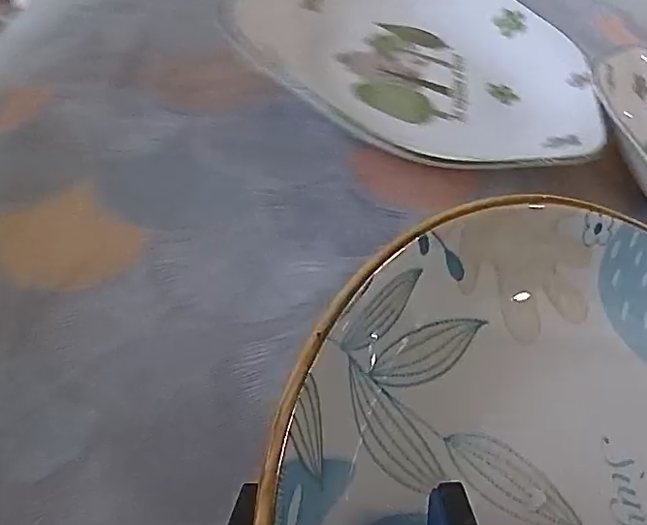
Question: distance camera the round leaf-print plate located at (551, 438)
Answer: Approx. 6 in

Question: closer to camera: the point at (526, 430) or the table located at (85, 322)?
Answer: The point at (526, 430)

Question: Depth check: is the point at (258, 20) in front of the point at (269, 269) from the camera's point of view? Reply YES or NO.
Answer: NO

Question: How far off is the point at (610, 371) from whoever took this picture?
Answer: Approx. 7 in

Question: I'm trying to tell which is farther from the camera, the point at (416, 109) or the point at (645, 353).
Answer: The point at (416, 109)

Question: Now find how far the round leaf-print plate located at (551, 438) is from the point at (645, 353).
Answer: Approx. 2 in

Question: What distance is there between the table located at (85, 322) and the point at (258, 20)?
Answer: Approx. 6 in

Question: What is the depth value of the point at (462, 385)?
Answer: Approx. 6 in

